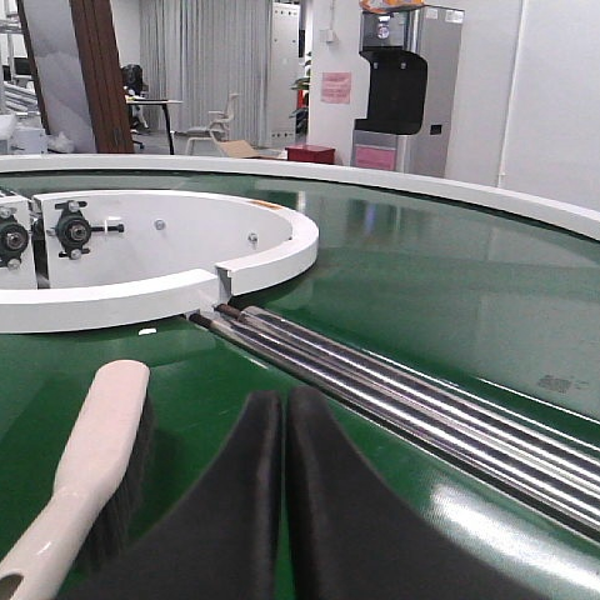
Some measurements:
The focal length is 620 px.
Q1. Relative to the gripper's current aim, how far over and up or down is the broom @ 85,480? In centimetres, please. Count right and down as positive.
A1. [-9.4, 13.3]

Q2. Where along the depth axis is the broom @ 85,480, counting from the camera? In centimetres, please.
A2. 30.9

